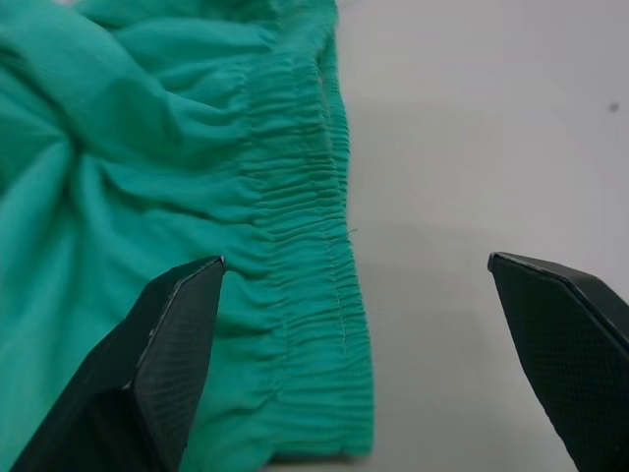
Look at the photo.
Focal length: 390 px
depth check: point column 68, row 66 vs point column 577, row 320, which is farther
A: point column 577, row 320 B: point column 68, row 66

B

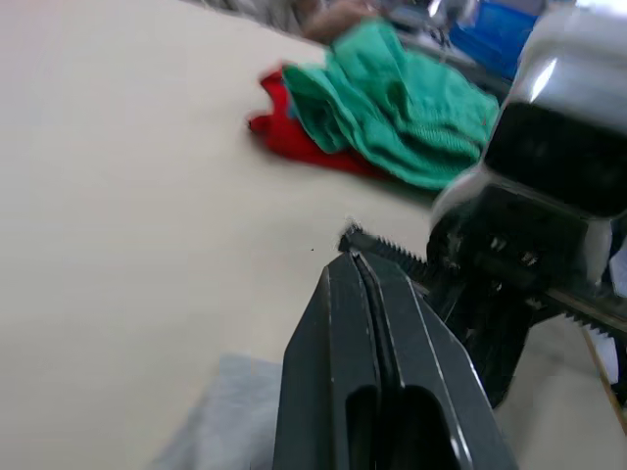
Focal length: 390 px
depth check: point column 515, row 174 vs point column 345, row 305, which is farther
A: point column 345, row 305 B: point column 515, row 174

B

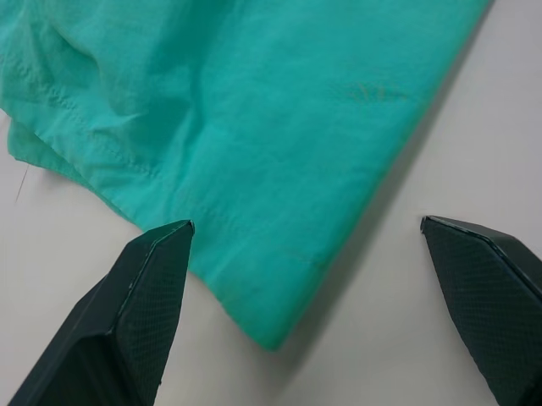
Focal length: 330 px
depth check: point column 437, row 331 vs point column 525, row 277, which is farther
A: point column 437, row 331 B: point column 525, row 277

A

